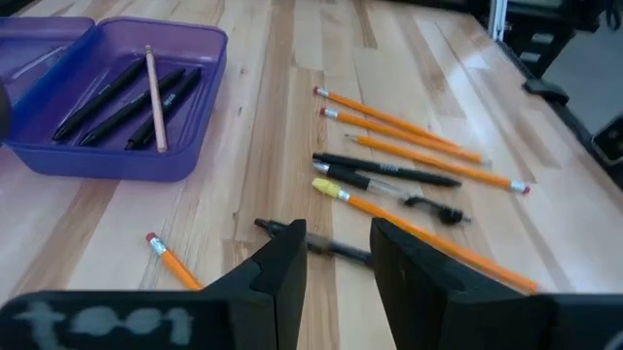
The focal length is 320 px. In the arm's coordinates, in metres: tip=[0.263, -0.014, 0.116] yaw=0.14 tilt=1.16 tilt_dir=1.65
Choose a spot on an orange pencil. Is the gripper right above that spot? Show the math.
Orange pencil: at (173, 263)
Going straight down, the gripper lands at: (302, 347)
Offset right in the image ≈ -0.088 m
Offset up in the image ≈ 0.044 m
Image right, in the arm's axes = (cos(yaw), sin(yaw)) = (cos(0.14), sin(0.14)) = (0.990, 0.140)
Image up, in the arm's axes = (-sin(yaw), cos(yaw)) = (-0.140, 0.990)
Move = offset right * image right + offset up * image up = -0.088 * (0.990, 0.140) + 0.044 * (-0.140, 0.990) = (-0.093, 0.031) m
Target = tip + move = (0.263, -0.014) + (-0.093, 0.031) = (0.170, 0.017) m
Length of the move = sqrt((-0.093)^2 + 0.031^2) = 0.098 m
Lined up (within 0.02 m)? 0.098 >= 0.02, so no
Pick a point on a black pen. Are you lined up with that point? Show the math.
Black pen: at (109, 92)
Going straight down, the gripper lands at: (302, 347)
Offset right in the image ≈ -0.201 m
Offset up in the image ≈ 0.214 m
Image right, in the arm's axes = (cos(yaw), sin(yaw)) = (cos(0.14), sin(0.14)) = (0.990, 0.140)
Image up, in the arm's axes = (-sin(yaw), cos(yaw)) = (-0.140, 0.990)
Move = offset right * image right + offset up * image up = -0.201 * (0.990, 0.140) + 0.214 * (-0.140, 0.990) = (-0.229, 0.184) m
Target = tip + move = (0.263, -0.014) + (-0.229, 0.184) = (0.034, 0.170) m
Length of the move = sqrt((-0.229)^2 + 0.184^2) = 0.294 m
Lined up (within 0.02 m)? 0.294 >= 0.02, so no
